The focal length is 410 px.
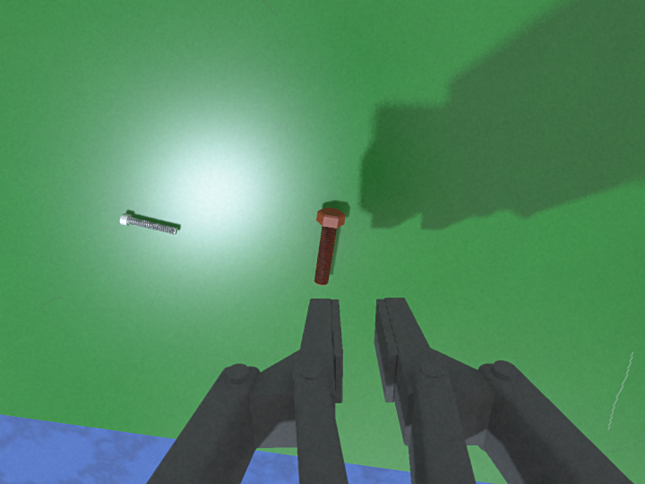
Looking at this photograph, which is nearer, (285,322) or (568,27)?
(568,27)

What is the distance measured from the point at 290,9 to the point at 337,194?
64 mm

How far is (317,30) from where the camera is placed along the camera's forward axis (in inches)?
5.27

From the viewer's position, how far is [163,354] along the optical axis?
7.59 inches

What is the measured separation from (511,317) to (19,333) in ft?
0.733

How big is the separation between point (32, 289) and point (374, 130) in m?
0.162

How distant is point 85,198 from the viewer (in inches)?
6.39

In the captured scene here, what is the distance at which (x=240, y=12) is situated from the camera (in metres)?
0.133

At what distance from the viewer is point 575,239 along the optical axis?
0.159 metres

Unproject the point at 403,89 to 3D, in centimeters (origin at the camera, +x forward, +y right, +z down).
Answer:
(14.0, 2.8, -5.2)

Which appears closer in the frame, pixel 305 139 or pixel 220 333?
pixel 305 139

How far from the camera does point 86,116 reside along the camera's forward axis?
5.87 inches

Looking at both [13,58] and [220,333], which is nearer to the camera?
[13,58]

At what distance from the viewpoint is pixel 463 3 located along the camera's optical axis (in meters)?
0.128

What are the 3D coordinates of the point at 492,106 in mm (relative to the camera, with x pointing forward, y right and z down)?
(140, 58, -46)

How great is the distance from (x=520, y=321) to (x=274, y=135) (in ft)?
0.418

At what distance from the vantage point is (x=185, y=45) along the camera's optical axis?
138mm
